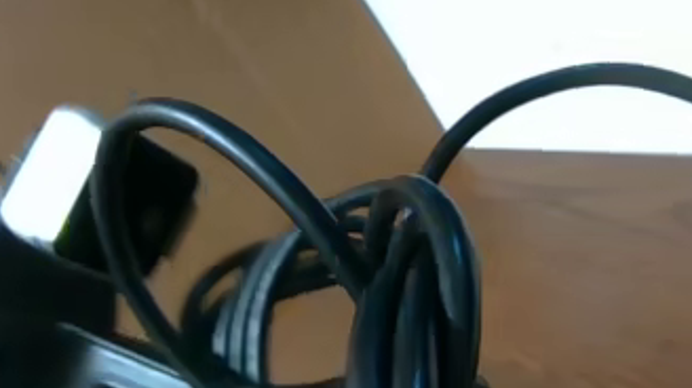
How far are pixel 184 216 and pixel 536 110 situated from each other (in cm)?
83.8

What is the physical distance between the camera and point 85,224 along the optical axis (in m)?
0.199

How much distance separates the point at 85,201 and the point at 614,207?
0.740 metres

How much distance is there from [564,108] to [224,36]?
496 mm

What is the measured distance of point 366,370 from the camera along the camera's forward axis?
0.093 metres

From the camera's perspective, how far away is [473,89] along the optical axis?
3.512ft

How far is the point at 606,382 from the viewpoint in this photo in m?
0.609

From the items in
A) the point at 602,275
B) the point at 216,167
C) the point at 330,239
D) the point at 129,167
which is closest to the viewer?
the point at 330,239

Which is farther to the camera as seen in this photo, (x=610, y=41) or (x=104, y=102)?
(x=104, y=102)

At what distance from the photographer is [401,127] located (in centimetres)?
118.6

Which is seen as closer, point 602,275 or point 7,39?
point 602,275

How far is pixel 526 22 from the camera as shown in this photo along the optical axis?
0.885 m

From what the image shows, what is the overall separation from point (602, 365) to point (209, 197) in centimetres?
63.5

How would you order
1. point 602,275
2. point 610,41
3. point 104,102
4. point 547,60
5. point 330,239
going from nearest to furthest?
point 330,239 → point 602,275 → point 610,41 → point 547,60 → point 104,102

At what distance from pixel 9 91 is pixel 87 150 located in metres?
0.800

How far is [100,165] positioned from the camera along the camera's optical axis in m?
0.194

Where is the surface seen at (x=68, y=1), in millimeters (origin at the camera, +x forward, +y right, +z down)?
(926, -354, -247)

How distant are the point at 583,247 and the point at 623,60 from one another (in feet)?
0.750

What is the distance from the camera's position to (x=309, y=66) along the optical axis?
1.091m

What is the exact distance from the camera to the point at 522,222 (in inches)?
35.77

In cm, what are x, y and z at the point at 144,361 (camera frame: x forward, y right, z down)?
(17.0, -4.9, 4.1)

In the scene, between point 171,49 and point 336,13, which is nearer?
point 171,49

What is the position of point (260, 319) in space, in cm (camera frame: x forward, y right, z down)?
(17.3, -2.1, 3.2)
